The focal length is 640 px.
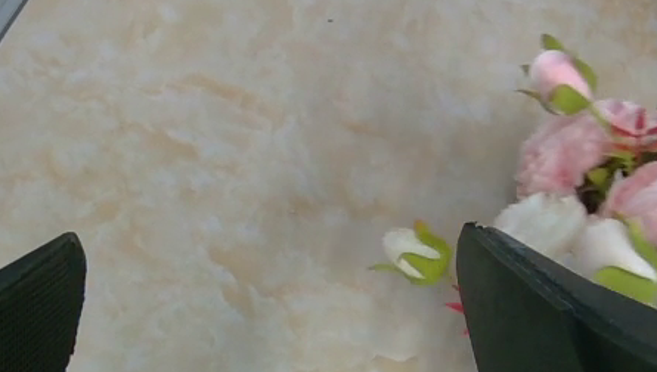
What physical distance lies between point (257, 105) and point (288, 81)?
3.0 cm

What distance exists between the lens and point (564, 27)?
0.535 m

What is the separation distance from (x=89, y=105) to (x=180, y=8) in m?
0.099

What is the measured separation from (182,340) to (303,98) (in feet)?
0.602

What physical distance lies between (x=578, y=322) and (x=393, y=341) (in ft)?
1.071

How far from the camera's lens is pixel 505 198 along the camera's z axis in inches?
18.44

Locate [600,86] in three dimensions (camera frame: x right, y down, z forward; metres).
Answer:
(0.216, -0.080, 0.525)

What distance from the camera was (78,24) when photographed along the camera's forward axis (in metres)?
0.421

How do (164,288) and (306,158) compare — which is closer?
(164,288)

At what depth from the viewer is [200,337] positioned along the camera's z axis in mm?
381

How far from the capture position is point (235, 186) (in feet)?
1.364

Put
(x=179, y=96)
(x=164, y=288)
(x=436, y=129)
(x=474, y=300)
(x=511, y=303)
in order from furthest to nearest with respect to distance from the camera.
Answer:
(x=436, y=129) → (x=179, y=96) → (x=164, y=288) → (x=474, y=300) → (x=511, y=303)

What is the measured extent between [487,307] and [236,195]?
29.6cm

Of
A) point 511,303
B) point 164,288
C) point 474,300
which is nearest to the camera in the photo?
point 511,303

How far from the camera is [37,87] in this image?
40.0cm

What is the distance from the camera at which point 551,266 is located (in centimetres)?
12.2

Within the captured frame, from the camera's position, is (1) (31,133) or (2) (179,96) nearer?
(1) (31,133)

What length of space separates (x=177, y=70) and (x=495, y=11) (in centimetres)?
26.2

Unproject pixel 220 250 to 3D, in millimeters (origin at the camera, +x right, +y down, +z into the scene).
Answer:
(-69, 40, 401)

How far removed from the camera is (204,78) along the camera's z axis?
0.434 m

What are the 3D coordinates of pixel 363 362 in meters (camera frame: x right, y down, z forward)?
(0.021, 0.109, 0.404)

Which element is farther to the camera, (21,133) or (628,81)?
(628,81)

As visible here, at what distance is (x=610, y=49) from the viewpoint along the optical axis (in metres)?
0.540
